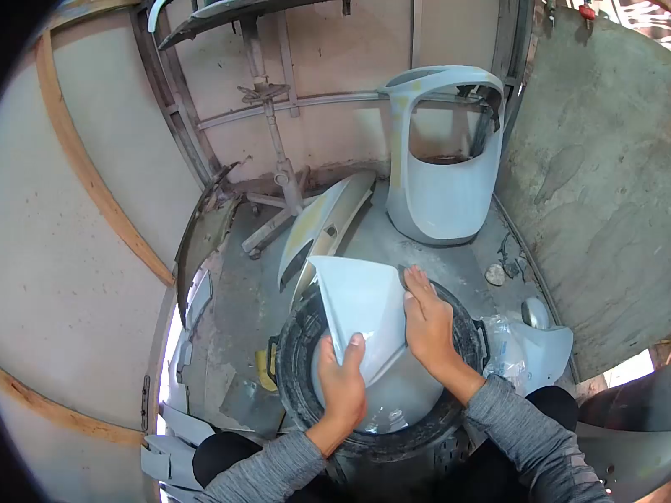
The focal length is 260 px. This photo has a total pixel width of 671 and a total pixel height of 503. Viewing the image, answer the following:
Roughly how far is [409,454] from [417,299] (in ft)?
1.095

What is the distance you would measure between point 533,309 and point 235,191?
143.1cm

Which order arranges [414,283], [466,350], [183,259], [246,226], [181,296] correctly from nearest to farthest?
[414,283] → [466,350] → [181,296] → [183,259] → [246,226]

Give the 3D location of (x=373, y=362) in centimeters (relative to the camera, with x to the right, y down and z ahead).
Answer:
(4.9, 14.9, 32.4)

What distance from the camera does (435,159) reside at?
1181mm

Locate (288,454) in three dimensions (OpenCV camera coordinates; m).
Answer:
(-0.065, 0.240, 0.235)

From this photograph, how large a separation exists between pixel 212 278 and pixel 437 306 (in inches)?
37.04

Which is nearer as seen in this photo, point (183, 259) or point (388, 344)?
point (388, 344)

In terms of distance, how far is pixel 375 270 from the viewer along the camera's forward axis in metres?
0.378

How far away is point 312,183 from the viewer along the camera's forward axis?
3.868 ft

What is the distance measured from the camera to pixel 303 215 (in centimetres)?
92.1

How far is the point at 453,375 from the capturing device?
11.27 inches

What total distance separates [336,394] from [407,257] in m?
0.691

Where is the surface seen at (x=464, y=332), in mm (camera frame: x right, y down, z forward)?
(305, 195, 538)

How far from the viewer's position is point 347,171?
1222mm

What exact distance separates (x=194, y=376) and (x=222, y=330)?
8.18 inches

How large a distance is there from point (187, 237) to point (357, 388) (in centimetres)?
96.4

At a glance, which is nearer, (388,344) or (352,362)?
(352,362)

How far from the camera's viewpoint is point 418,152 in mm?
1142

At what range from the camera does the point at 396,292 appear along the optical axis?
1.186 ft

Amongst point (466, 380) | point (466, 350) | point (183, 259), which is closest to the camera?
point (466, 380)

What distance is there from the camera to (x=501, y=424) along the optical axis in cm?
22.6

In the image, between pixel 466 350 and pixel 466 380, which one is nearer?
pixel 466 380
